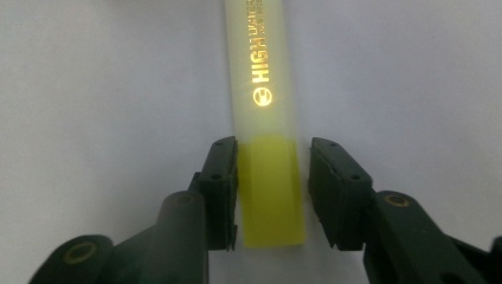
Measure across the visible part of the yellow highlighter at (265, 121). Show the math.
Real span ≈ 2.1 cm
Edges: (234, 124), (293, 119)
Apparent span = sqrt((293 - 234)^2 + (124 - 119)^2) = 59 px
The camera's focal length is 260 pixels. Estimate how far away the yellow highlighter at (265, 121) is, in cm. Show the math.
Distance = focal length * real span / apparent span = 260 * 2.1 / 59 = 9.3 cm
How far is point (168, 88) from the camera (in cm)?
11.8
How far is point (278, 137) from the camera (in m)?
0.087
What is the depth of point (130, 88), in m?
0.118
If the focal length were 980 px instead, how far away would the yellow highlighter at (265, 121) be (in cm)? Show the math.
Distance = focal length * real span / apparent span = 980 * 2.1 / 59 = 34.9 cm
